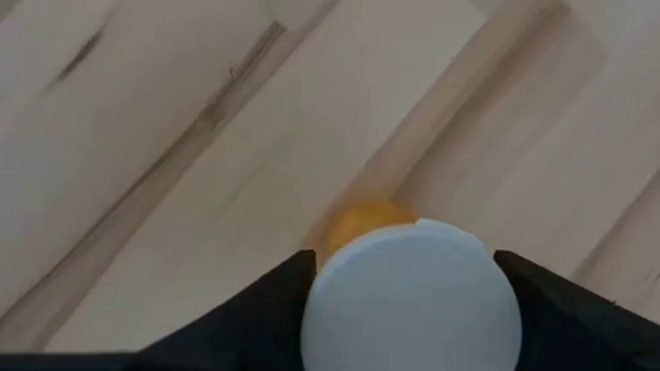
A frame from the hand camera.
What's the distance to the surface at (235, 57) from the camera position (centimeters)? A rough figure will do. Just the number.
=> 15
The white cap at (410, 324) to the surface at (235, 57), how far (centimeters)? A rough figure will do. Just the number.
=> 11
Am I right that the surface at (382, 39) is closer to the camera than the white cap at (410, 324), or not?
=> no
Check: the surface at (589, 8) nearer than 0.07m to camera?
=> no
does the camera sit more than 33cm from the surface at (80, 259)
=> no
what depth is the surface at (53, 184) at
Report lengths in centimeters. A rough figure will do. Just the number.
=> 15
